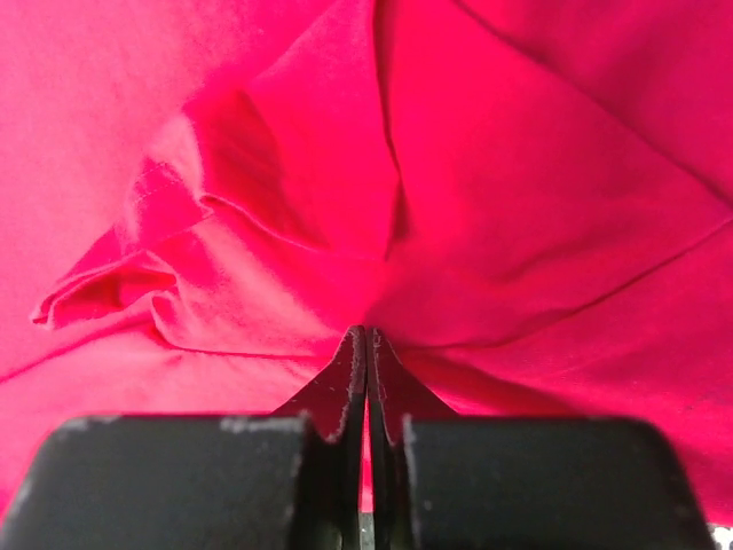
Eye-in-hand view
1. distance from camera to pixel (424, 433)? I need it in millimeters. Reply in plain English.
Relative to the camera, pixel (424, 433) sits at a depth of 34 mm.
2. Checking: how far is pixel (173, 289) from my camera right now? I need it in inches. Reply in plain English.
Pixel (173, 289) lies at roughly 6.9 in from the camera.
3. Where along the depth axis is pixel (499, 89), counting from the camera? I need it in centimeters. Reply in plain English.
The estimated depth of pixel (499, 89) from the camera is 11.0 cm.
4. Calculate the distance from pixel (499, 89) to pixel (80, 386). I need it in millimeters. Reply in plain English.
The direct distance between pixel (499, 89) and pixel (80, 386) works out to 243 mm.
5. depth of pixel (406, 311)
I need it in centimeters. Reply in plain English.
The estimated depth of pixel (406, 311) from the camera is 14.1 cm.
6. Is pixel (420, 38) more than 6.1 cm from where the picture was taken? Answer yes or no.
yes
